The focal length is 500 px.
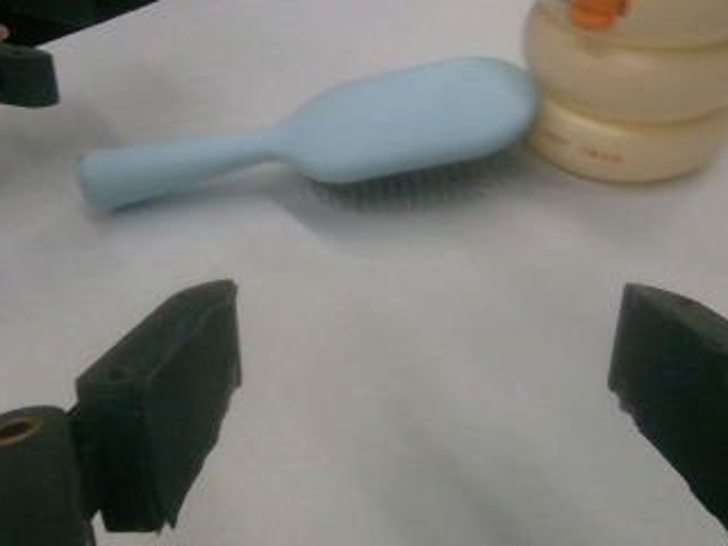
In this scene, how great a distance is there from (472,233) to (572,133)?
64 millimetres

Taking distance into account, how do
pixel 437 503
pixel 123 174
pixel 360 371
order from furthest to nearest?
pixel 123 174
pixel 360 371
pixel 437 503

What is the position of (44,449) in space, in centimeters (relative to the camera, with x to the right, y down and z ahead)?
(-3.7, 2.0, 5.8)

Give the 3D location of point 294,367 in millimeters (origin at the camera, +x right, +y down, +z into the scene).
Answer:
(-27, 37, 193)

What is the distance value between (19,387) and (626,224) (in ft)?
0.88

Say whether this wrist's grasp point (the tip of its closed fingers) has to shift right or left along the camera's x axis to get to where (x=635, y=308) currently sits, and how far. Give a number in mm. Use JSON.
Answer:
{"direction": "right", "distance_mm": 38}

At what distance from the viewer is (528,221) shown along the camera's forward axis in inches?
8.92

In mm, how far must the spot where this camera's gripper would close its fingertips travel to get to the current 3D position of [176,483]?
61

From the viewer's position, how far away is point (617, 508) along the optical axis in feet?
0.48

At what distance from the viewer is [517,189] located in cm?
24.0

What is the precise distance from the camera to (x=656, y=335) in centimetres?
8.4

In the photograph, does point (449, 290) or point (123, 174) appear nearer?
point (449, 290)

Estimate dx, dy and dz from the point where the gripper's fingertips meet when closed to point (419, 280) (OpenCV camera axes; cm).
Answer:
(1.2, -0.3, 10.1)

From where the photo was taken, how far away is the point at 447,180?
0.824 ft

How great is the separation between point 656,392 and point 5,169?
354 mm

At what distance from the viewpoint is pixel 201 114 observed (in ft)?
1.04

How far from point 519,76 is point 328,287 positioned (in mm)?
128

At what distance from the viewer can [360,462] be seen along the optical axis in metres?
0.17

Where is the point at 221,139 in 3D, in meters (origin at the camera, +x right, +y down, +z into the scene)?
(-0.069, -0.065, 0.245)

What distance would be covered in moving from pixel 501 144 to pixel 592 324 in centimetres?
8.5

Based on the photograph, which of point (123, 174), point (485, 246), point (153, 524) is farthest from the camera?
point (123, 174)

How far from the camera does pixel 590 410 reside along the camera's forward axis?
16.8cm

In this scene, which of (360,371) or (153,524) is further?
(360,371)

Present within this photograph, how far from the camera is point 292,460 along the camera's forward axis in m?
0.17

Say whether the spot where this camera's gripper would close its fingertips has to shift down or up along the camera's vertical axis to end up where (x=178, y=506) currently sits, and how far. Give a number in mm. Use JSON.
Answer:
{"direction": "down", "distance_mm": 27}

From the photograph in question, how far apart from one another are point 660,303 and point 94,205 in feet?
0.90
